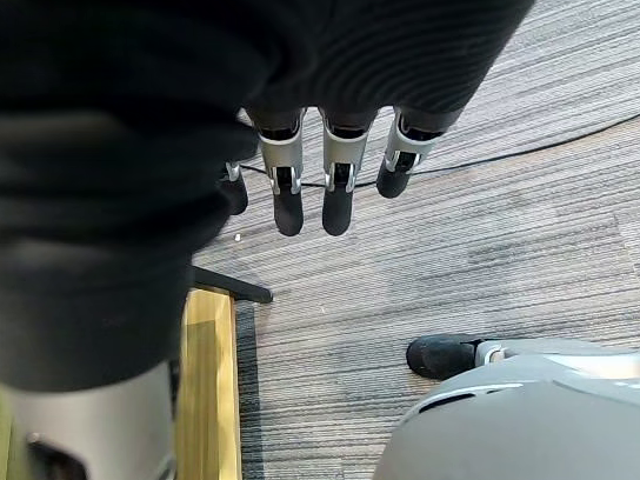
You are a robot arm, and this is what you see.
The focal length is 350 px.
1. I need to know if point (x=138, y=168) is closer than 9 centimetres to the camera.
Yes
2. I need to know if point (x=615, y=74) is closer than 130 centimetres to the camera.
Yes
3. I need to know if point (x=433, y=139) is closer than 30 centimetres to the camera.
Yes
